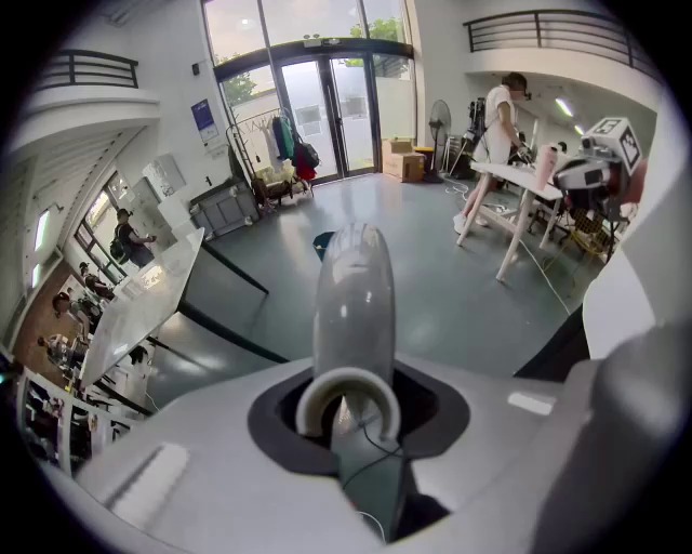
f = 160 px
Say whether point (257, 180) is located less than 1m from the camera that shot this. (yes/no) no
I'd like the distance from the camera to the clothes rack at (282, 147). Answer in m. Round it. 1.90m from the camera.
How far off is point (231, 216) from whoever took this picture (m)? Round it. It's about 2.17m away.
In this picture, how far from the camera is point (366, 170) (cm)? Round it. Looks like 301cm.
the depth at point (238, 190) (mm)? Depth: 1998mm.
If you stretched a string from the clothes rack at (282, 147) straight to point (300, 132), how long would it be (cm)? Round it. The distance is about 71cm.
